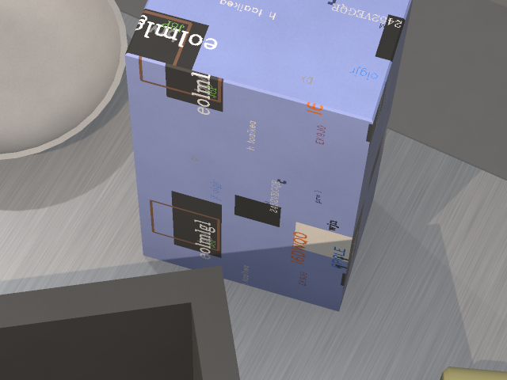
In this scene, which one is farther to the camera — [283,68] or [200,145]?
[200,145]

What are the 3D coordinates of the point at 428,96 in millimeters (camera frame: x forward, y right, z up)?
(1591, 185, 98)

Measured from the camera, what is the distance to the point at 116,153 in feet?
2.299

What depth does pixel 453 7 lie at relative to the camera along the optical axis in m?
1.647

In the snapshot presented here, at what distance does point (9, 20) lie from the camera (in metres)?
0.730

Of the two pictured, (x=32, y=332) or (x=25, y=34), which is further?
(x=25, y=34)

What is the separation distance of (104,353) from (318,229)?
13.0 cm

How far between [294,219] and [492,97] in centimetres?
102.4

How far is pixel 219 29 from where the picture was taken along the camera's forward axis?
53.9 centimetres

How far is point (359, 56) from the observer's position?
53.4cm

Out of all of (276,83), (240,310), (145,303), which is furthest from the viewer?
(240,310)

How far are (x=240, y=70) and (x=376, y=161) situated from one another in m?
0.114

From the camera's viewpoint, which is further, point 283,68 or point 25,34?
point 25,34

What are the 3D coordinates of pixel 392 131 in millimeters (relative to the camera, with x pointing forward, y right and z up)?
(710, 66, 27)

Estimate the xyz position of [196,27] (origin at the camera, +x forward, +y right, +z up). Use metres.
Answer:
(0.539, -0.021, 0.058)

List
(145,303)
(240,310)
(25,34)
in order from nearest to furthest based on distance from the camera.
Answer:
(145,303)
(240,310)
(25,34)

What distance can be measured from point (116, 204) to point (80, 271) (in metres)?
0.037

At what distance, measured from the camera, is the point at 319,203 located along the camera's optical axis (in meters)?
0.584

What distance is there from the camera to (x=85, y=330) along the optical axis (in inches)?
19.13

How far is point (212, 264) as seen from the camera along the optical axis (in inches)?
26.02

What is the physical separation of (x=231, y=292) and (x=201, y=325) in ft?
0.631

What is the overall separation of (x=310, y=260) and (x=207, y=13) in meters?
0.133

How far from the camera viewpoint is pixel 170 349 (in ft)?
1.676
